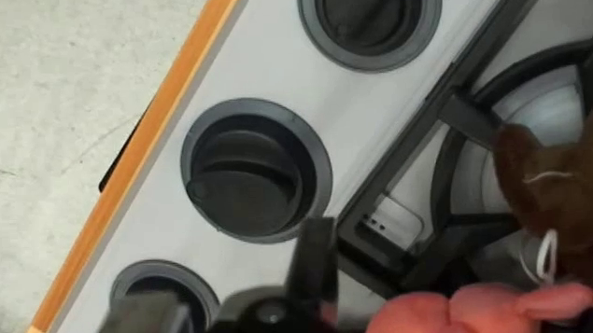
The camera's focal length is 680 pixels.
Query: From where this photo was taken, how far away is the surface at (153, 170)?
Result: 28.3 cm.
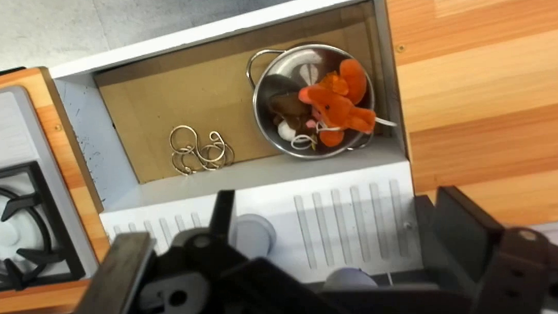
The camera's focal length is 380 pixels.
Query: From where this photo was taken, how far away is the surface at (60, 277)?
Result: 40.6 cm.
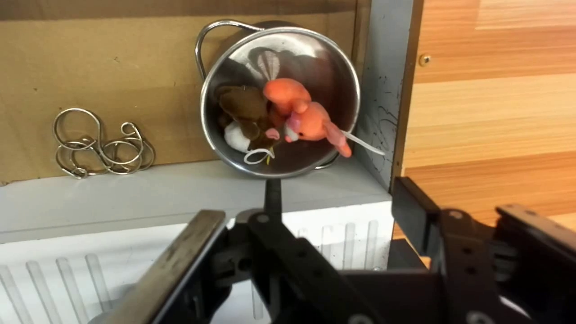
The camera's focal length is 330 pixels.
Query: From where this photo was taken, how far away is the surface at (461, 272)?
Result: 8.2 cm.
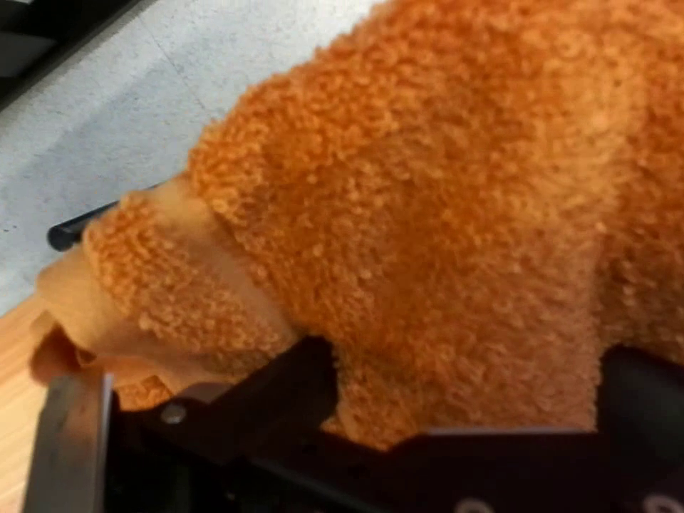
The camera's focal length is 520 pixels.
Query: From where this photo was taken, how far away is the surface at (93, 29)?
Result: 64.5 cm.
